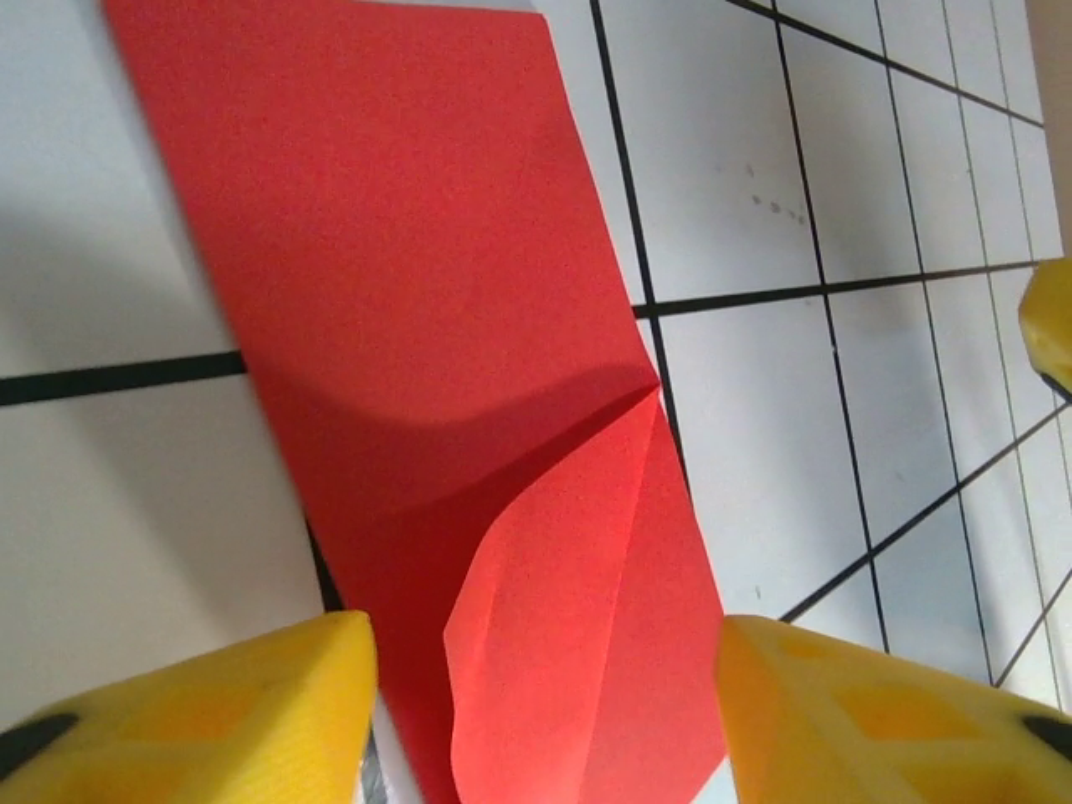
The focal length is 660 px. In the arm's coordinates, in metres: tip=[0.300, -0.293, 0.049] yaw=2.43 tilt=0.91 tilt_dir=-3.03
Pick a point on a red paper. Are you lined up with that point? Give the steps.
Red paper: at (377, 166)
Going straight down, the gripper lands at: (404, 615)
Error right in the picture: about -0.010 m
Error up in the picture: about 0.085 m
Picture right, in the arm's axes = (cos(yaw), sin(yaw)) = (cos(2.43), sin(2.43)) = (-0.757, 0.653)
Picture up, in the arm's axes = (-sin(yaw), cos(yaw)) = (-0.653, -0.757)
Move = error right * picture right + error up * picture up = -0.010 * (-0.757, 0.653) + 0.085 * (-0.653, -0.757) = (-0.048, -0.071) m
Target = tip + move = (0.300, -0.293) + (-0.048, -0.071) = (0.252, -0.364) m
Length of the move = sqrt((-0.048)^2 + (-0.071)^2) = 0.086 m
Lined up (within 0.02 m)? 0.086 >= 0.02, so no
